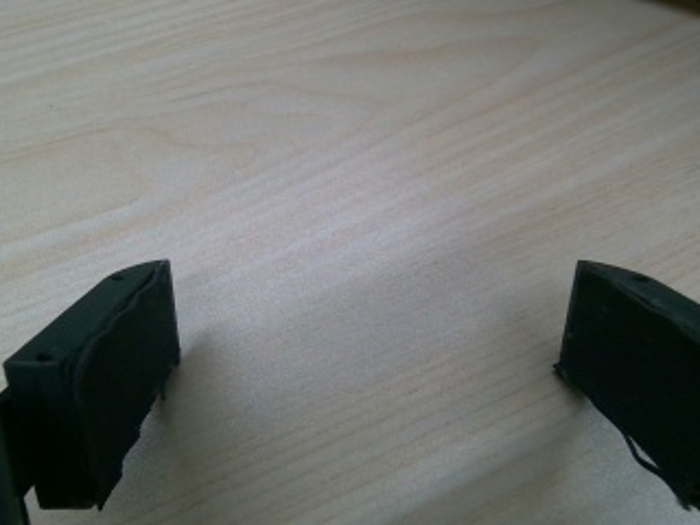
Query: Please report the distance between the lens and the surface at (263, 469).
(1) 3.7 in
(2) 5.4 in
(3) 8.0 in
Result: (1) 3.7 in
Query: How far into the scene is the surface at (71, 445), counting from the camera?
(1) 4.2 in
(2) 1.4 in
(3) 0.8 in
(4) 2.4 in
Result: (4) 2.4 in
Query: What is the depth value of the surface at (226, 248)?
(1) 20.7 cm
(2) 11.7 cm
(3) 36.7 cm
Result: (2) 11.7 cm
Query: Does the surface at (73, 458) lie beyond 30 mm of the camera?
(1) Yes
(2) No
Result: (1) Yes
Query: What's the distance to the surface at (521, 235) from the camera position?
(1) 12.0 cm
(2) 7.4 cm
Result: (1) 12.0 cm
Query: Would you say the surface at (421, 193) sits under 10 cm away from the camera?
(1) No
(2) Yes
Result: (1) No
